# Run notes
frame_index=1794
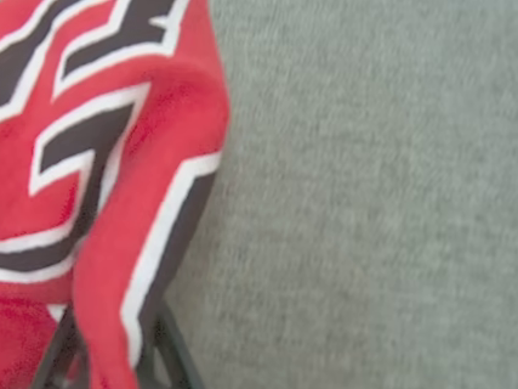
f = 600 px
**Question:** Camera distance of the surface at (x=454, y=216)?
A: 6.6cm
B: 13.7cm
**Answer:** B

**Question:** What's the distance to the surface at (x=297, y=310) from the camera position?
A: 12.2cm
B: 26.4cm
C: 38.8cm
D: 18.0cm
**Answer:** A

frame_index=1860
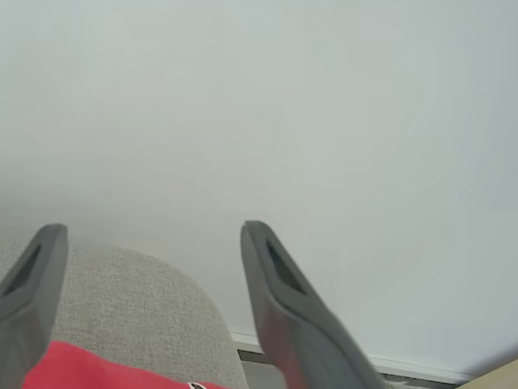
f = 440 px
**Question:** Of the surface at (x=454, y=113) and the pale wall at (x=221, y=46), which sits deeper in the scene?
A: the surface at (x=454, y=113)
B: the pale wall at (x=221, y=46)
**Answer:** A

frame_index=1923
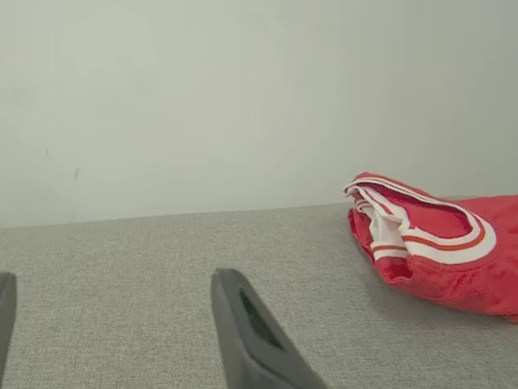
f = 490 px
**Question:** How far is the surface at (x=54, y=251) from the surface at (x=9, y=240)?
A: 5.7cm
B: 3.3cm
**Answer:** A

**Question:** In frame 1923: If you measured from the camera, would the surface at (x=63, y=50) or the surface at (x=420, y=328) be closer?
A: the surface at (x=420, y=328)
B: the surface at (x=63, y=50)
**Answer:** A

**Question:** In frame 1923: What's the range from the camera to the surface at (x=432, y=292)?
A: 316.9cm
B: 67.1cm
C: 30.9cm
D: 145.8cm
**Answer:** C

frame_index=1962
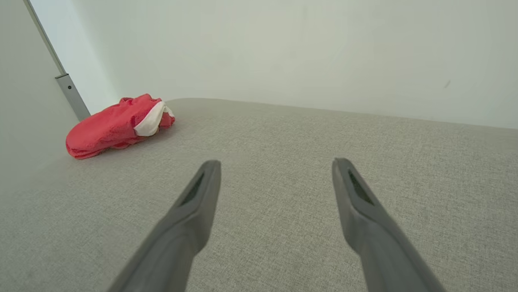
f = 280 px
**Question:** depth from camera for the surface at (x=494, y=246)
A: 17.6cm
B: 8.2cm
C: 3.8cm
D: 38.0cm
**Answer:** A

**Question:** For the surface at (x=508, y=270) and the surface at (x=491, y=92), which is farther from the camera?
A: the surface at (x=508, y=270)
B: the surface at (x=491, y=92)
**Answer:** B

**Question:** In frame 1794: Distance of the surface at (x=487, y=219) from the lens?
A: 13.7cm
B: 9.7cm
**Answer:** A

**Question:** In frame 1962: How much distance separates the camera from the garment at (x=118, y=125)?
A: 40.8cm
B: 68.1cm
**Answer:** A

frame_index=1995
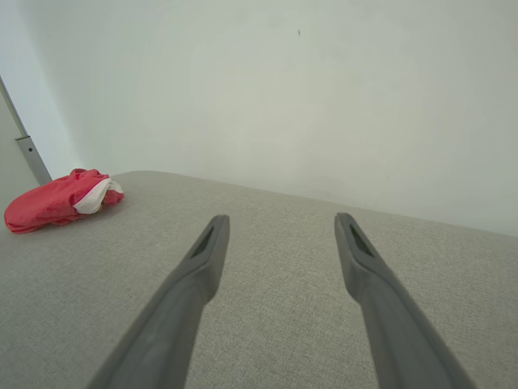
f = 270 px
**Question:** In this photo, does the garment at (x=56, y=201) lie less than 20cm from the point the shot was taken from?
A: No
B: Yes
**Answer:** A

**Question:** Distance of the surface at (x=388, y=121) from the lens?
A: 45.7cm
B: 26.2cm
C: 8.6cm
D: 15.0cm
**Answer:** A

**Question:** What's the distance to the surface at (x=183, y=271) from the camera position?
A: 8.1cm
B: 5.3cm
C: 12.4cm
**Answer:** A

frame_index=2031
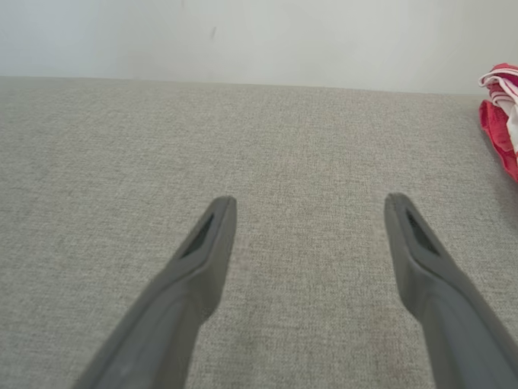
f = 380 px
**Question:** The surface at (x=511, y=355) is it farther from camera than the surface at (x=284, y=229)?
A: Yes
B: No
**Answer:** B

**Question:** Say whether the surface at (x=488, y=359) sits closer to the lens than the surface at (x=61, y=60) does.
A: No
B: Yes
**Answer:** B

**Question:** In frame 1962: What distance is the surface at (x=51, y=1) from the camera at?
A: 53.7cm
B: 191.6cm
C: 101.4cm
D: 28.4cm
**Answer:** C

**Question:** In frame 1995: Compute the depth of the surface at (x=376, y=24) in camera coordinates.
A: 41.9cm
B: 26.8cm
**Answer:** A

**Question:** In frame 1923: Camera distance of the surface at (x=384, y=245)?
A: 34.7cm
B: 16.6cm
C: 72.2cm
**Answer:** A

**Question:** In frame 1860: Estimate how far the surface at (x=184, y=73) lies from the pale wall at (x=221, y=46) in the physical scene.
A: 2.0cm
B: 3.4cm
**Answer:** B

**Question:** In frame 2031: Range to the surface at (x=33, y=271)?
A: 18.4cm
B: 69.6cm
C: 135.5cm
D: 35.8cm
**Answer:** A

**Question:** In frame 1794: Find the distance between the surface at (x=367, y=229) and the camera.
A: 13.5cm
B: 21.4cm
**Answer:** A

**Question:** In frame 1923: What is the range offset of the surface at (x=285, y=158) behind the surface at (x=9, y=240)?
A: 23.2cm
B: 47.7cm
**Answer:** A

